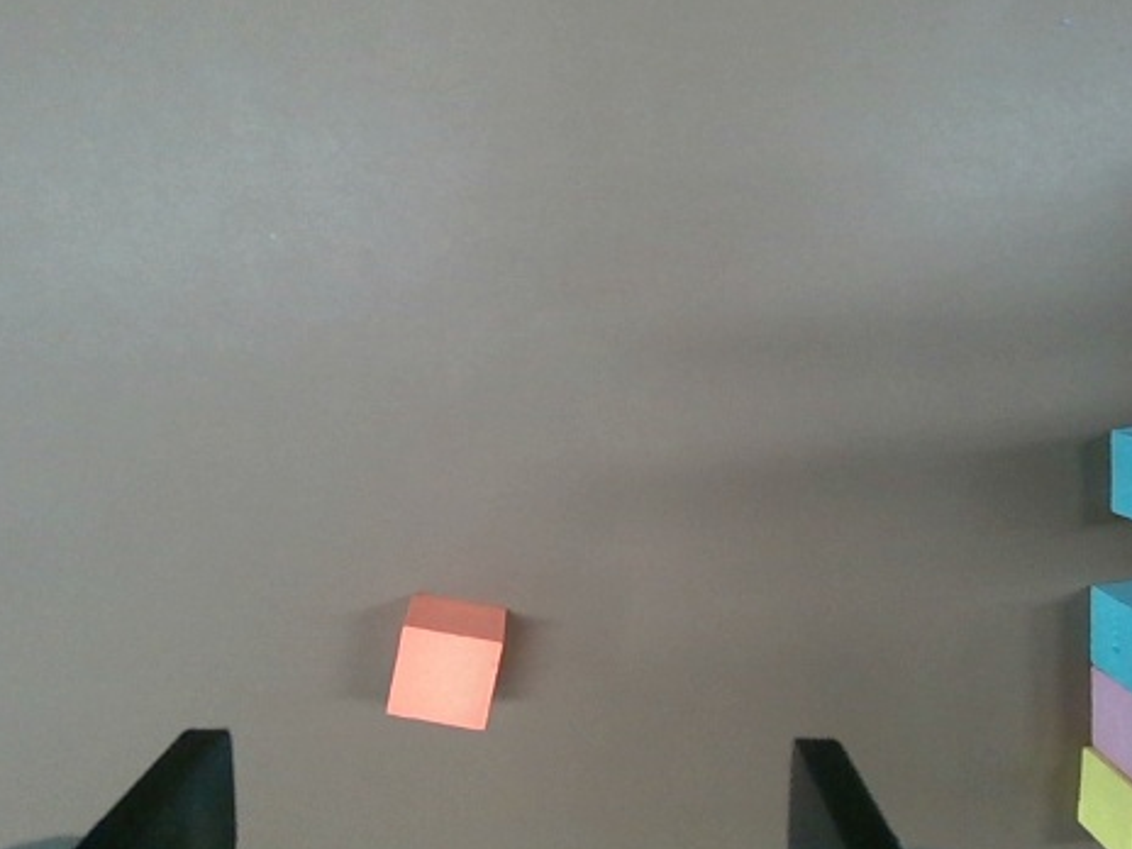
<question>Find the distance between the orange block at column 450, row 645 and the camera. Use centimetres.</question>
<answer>58.0 cm.</answer>
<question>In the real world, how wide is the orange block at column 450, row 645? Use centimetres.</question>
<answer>6.0 cm.</answer>
